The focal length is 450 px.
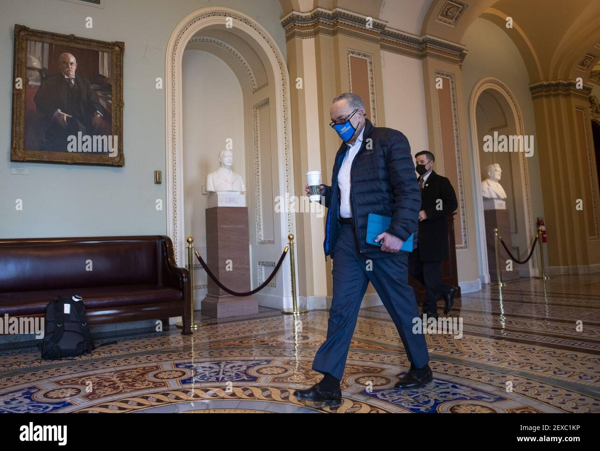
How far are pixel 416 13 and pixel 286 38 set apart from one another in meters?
2.48

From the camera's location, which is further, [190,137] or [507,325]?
[190,137]

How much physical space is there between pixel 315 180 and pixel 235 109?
17.3 ft

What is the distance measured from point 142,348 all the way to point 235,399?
1.88 metres

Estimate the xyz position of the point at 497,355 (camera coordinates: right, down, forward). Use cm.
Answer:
(145, 95, 330)

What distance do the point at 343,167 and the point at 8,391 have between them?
2.48 m

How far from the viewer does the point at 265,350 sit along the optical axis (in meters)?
3.75

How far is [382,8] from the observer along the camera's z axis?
718cm

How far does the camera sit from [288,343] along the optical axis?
13.2ft

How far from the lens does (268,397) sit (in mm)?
2519

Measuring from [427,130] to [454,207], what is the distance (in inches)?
149

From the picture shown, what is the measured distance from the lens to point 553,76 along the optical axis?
35.0 ft

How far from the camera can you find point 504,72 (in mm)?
10207

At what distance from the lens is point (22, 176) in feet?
15.8

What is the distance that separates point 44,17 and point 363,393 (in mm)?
5225

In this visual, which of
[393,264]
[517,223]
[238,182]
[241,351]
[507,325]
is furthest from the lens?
[517,223]

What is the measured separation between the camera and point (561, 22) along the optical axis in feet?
32.7

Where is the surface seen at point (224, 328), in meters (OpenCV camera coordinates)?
(-0.82, 1.13, 4.93)

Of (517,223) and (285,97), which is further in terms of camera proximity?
(517,223)

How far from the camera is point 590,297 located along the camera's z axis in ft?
20.8

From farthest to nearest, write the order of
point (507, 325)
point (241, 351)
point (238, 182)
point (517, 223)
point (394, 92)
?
point (517, 223)
point (394, 92)
point (238, 182)
point (507, 325)
point (241, 351)

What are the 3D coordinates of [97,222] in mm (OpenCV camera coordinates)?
(-2324, -29, 5171)

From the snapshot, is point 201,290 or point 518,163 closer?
point 201,290
